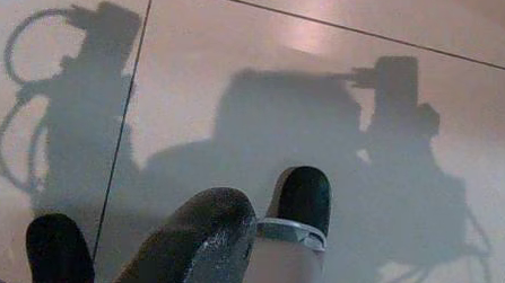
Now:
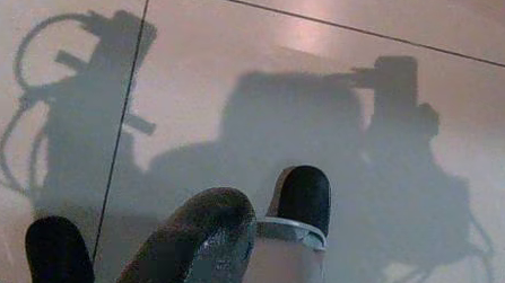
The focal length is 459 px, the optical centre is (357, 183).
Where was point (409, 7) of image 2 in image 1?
[411, 8]
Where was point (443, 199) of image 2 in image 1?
[443, 200]
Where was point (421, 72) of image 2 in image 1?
[423, 74]
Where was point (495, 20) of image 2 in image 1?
[496, 23]
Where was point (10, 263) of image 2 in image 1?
[11, 260]
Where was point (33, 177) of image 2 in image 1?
[32, 174]
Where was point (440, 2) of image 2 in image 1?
[441, 4]
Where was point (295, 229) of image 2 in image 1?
[295, 230]
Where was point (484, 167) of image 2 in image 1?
[483, 169]
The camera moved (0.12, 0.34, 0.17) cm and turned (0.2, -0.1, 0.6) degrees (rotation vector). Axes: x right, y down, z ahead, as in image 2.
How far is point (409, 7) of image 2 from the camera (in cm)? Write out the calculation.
Same point in image 1: (411, 8)
Lens distortion: small
Corrected for the turn = (411, 8) rotated by (-0.2, 0.1, -0.6) degrees = (410, 9)
Shift in y = 9 - 7 = 2 px, too small to triangulate
Estimated depth ~ 61.8 cm
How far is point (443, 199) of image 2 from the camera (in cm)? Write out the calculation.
Same point in image 1: (443, 200)
Lens distortion: small
Corrected for the turn = (443, 200) rotated by (-0.2, 0.1, -0.6) degrees = (444, 201)
Shift in y = 201 - 199 = 2 px, too small to triangulate
Estimated depth ~ 64.0 cm
